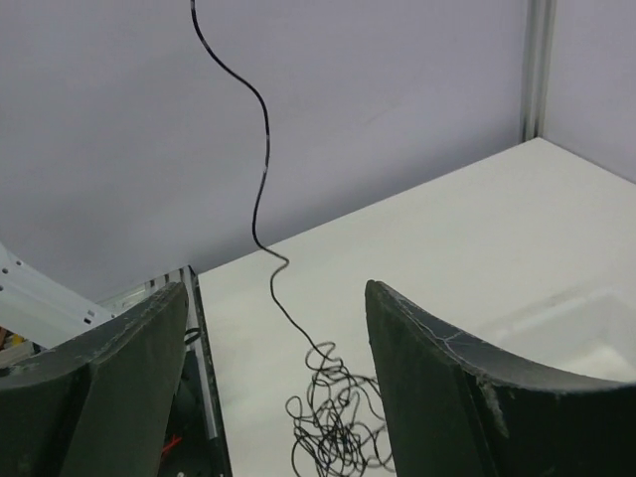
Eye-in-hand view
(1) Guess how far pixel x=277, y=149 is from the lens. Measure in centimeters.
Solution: 74 centimeters
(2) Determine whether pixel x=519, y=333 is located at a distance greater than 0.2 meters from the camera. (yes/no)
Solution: yes
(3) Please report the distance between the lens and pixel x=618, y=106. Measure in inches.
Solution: 28 inches
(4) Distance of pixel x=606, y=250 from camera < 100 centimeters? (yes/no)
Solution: yes
